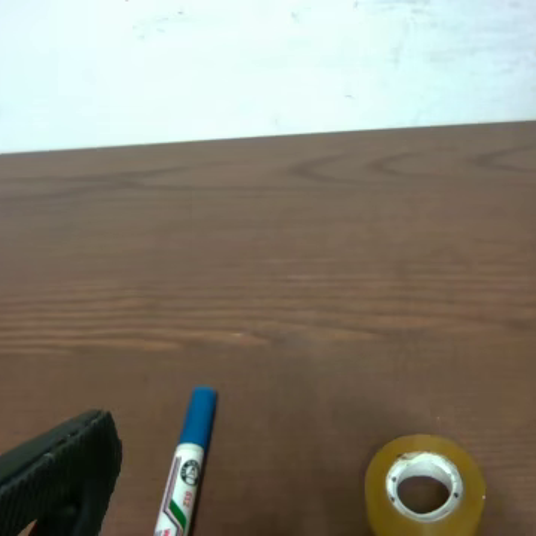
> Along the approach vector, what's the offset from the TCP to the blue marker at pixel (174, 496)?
8.9 cm
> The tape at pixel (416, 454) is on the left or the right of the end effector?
right
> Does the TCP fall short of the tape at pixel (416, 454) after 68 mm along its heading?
yes
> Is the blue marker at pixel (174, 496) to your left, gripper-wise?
yes
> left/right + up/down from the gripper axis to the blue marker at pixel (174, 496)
7.8 cm to the left and 12.9 cm down
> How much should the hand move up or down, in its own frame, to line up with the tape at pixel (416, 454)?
11.5 cm down
